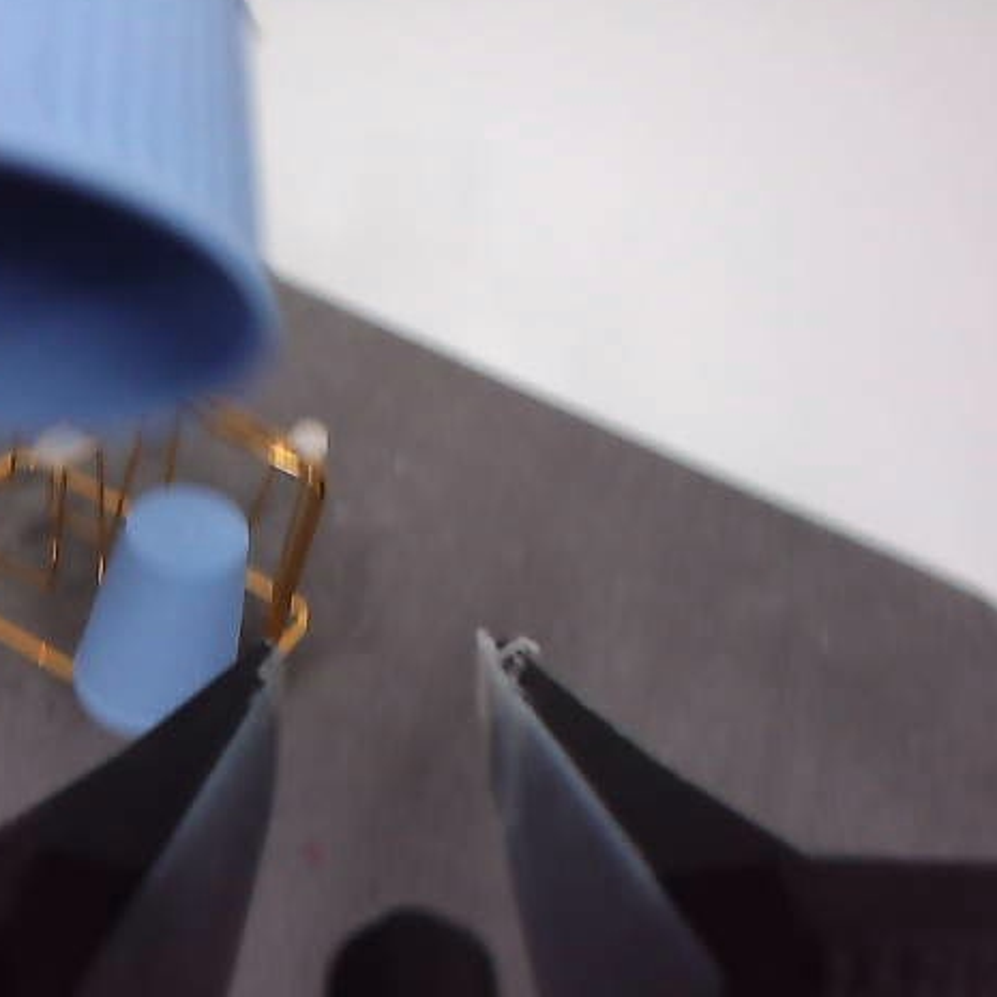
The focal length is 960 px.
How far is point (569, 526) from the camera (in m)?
0.765
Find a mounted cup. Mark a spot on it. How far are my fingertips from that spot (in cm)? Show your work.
Where the fingertips would meet: pixel (397, 665), depth ≈ 13.4 cm
Mounted cup: pixel (164, 607), depth ≈ 43.1 cm
Forward = object depth - fingertip depth = 43.1 - 13.4 = 29.7 cm
Right of the fingertips ≈ -10.5 cm
Down from the fingertips ≈ 3.2 cm
Straight-line distance = sqrt(forward^2 + right^2 + down^2) = sqrt(29.7^2 + (-10.5)^2 + 3.2^2) = 31.7 cm
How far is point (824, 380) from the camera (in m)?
0.811
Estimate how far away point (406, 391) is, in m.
0.836
